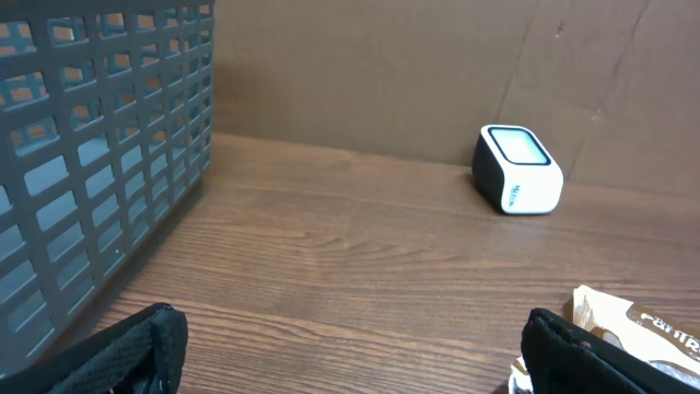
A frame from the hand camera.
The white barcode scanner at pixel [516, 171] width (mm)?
116 millimetres
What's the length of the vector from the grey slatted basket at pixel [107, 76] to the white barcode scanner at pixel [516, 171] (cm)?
44.0 centimetres
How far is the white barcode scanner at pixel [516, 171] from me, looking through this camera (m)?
0.459 metres
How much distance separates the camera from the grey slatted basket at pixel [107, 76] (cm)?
22.2 centimetres
